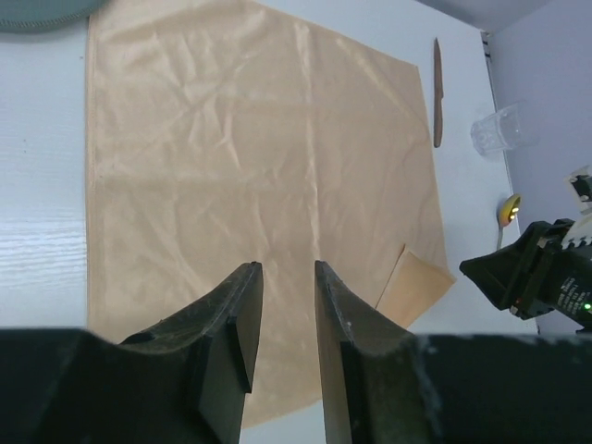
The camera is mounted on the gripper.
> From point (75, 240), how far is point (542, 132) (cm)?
About 83.7 centimetres apart.
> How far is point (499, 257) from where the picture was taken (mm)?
The camera is 386 millimetres from point (499, 257).
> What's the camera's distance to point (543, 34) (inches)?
28.8 inches from the camera.
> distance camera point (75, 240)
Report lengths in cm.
Somewhere near 30.6 centimetres.
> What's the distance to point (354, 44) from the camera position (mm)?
That's 536 millimetres.
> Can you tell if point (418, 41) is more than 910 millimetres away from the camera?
No.
